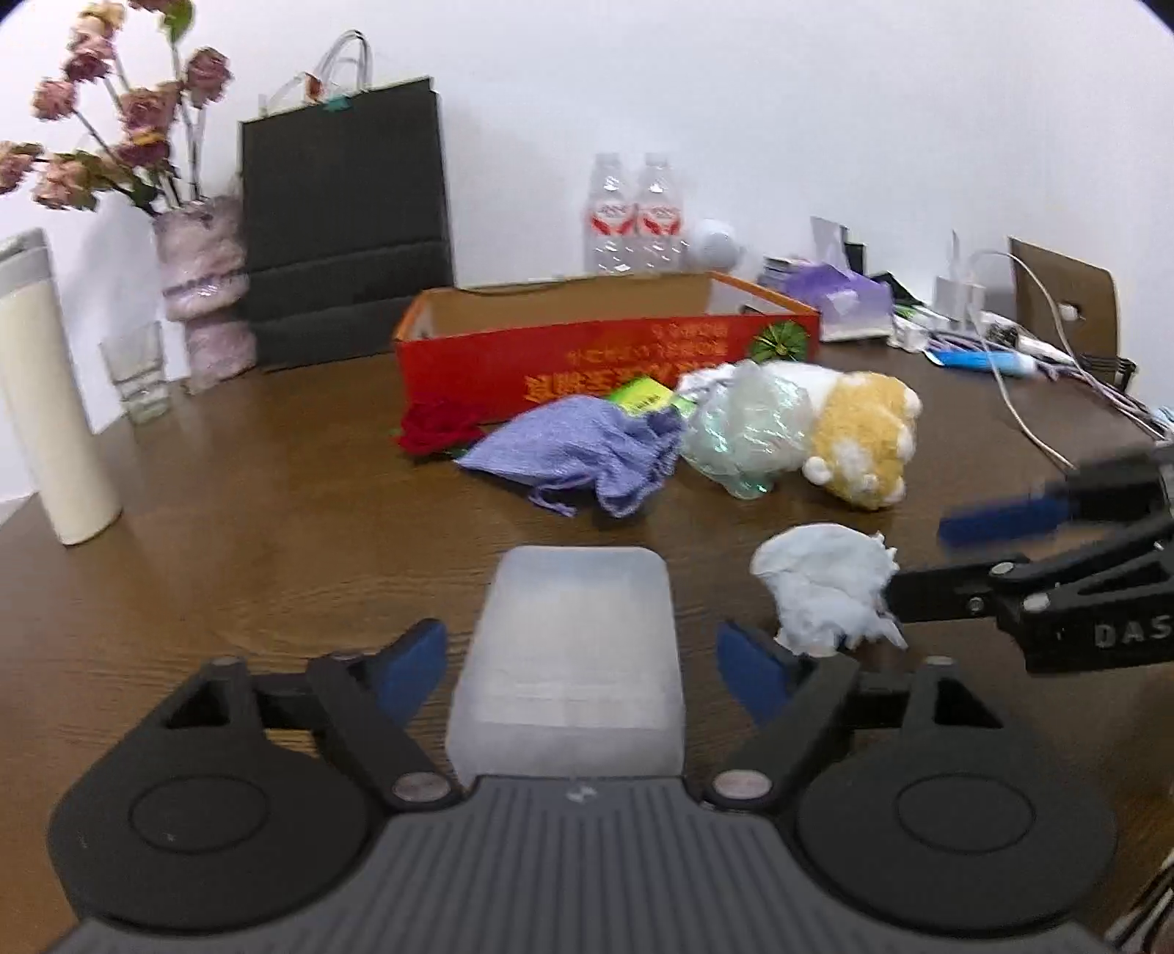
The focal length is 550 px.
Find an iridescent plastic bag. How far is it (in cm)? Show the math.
Position in the image: (752, 428)
Opposite edges: (708, 397), (801, 466)
Size in pixels = √((801 − 708)² + (466 − 397)²) = 116 px
Physical size ≈ 6.2 cm
Depth = focal length × physical size / size in pixels = 550 × 6.2 / 116 = 29.4 cm
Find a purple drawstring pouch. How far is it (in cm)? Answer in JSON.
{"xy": [577, 442], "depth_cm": 26.4}
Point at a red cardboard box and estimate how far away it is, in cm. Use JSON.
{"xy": [503, 349], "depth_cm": 36.1}
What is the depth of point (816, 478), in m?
0.27
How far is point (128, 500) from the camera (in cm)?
32.1
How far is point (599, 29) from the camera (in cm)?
53.4
